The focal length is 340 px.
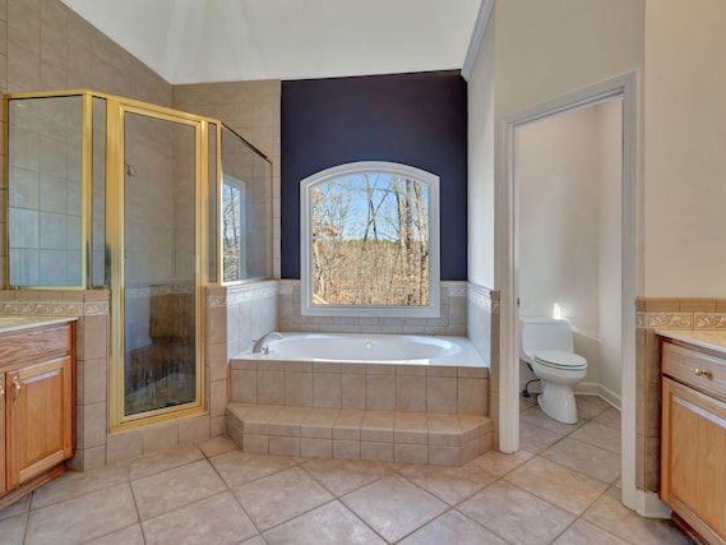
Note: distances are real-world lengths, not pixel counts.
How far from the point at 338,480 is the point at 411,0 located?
2.93 meters

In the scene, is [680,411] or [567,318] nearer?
[680,411]

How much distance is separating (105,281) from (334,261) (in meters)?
1.76

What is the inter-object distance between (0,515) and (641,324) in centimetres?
303

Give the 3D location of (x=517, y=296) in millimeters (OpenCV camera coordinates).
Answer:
(926, 147, 2065)

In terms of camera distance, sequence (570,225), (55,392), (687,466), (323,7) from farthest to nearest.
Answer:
(570,225) → (323,7) → (55,392) → (687,466)

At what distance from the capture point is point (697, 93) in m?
1.53

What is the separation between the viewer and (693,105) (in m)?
1.54

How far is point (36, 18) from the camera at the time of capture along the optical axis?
2.10m

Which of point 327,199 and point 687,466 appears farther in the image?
point 327,199

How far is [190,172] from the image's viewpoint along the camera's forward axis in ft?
7.71

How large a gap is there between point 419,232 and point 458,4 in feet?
5.48

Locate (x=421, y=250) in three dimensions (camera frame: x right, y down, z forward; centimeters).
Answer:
(54, -20, 317)

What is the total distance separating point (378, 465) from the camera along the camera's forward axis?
6.44ft

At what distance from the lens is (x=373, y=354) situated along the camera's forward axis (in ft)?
9.80

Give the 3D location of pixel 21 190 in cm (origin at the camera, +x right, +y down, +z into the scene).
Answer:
(-197, -47, 197)

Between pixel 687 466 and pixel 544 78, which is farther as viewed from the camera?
pixel 544 78

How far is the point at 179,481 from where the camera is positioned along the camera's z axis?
1803 mm

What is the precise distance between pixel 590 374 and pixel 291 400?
2.57 m

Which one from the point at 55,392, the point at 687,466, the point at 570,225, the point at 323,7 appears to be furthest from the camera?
the point at 570,225

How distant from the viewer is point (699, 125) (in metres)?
1.54

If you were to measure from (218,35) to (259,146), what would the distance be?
90cm

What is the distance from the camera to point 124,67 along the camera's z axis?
2737 millimetres
